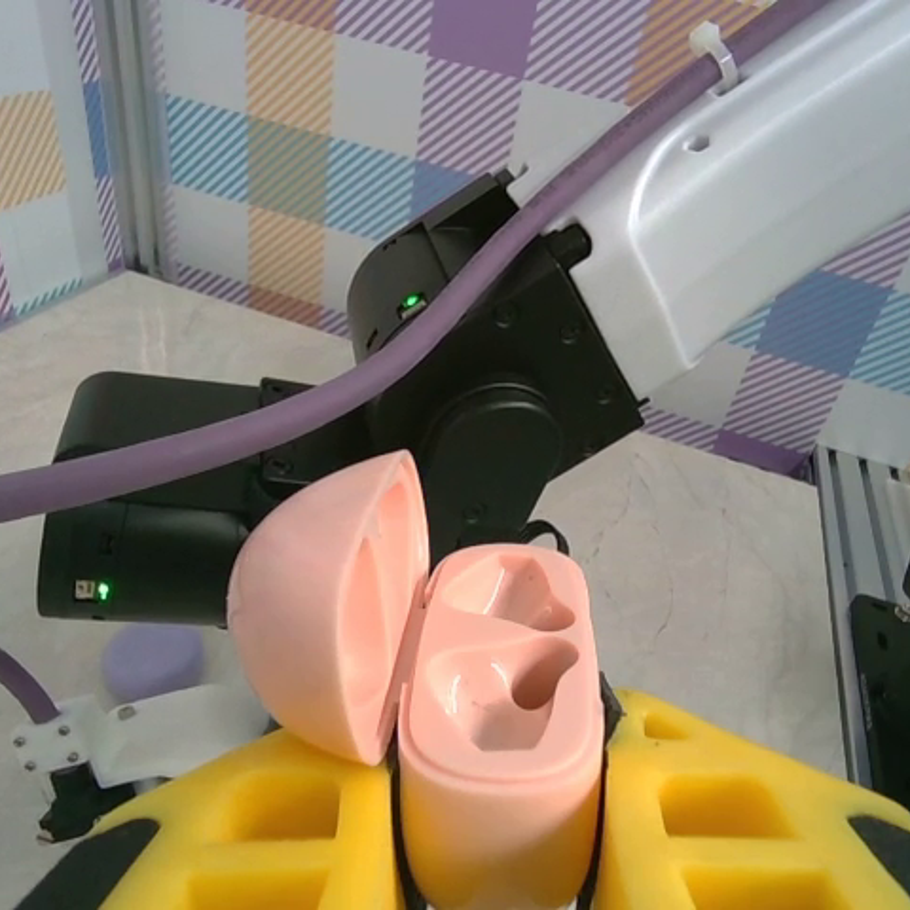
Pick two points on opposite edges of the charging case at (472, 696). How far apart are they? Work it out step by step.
Physical span ≈ 4.4 cm
Endpoints: (300, 493), (594, 840)
Apparent span = √((594 − 300)² + (840 − 493)²) = 455 px
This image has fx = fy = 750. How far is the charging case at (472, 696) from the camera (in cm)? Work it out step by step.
Distance = focal length × physical span ÷ apparent span = 750 × 4.4 ÷ 455 = 7.3 cm
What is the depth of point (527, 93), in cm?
63.9
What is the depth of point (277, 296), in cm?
81.7
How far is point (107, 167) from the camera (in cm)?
74.7
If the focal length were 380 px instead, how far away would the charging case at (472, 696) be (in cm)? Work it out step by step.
Distance = focal length × physical span ÷ apparent span = 380 × 4.4 ÷ 455 = 3.7 cm
